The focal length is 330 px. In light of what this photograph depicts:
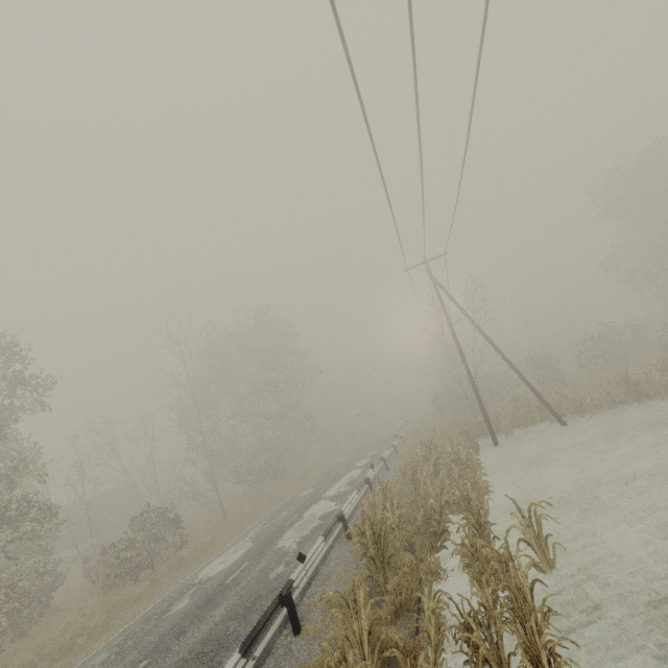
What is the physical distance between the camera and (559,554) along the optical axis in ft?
27.8

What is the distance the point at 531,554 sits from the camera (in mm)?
8875

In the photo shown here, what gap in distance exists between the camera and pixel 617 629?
591 centimetres

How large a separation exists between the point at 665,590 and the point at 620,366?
25.6 m

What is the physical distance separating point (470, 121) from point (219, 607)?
16.1 metres

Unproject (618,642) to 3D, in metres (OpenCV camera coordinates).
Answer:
(4.83, 5.24, 5.68)

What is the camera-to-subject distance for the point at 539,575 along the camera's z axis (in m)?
7.99

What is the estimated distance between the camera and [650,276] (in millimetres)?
29438

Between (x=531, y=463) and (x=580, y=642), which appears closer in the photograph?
(x=580, y=642)

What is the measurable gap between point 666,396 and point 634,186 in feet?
81.0

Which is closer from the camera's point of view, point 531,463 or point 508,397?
point 531,463

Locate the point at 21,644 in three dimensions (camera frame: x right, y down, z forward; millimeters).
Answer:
(-13205, 13117, 14109)

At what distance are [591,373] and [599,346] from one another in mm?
2556

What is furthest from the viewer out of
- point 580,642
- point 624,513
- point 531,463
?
point 531,463

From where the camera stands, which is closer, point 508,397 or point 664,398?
point 664,398

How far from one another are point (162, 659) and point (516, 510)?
1134cm

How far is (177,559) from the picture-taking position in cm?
1753

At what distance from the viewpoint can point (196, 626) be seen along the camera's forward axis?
9719 mm

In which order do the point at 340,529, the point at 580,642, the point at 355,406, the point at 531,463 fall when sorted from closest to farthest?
1. the point at 580,642
2. the point at 340,529
3. the point at 531,463
4. the point at 355,406

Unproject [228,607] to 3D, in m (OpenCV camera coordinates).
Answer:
(-3.24, 8.38, 10.21)

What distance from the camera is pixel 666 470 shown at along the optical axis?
10.5m
